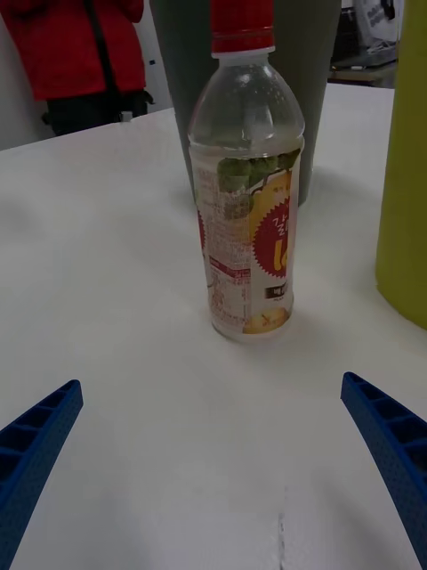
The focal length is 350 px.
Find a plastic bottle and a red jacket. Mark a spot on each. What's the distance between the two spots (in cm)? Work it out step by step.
Plastic bottle: at (246, 188), depth ≈ 19.6 cm
Red jacket: at (80, 44), depth ≈ 109.6 cm
Offset across the image ≈ 83.5 cm
Depth offset = 109.6 - 19.6 = 90.0 cm
Total distance = √(offset across the image² + depth offset²) = √(83.5² + 90.0²) = 122.8 cm
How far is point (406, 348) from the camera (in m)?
0.25
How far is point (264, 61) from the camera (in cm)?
17.8
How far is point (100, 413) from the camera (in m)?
0.23
